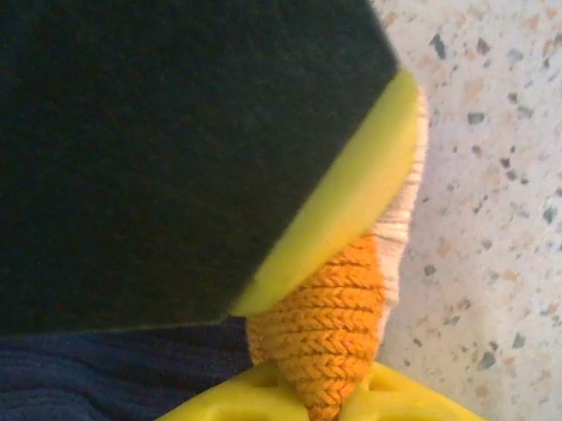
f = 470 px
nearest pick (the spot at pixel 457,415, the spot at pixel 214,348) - the spot at pixel 457,415
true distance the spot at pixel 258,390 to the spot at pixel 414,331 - 4.1 cm
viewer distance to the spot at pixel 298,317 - 7.4 cm
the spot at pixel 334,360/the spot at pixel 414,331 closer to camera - the spot at pixel 334,360
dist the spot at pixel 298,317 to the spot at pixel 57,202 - 4.3 cm
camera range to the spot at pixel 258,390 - 7.6 cm
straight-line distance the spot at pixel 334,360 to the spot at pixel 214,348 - 5.1 cm
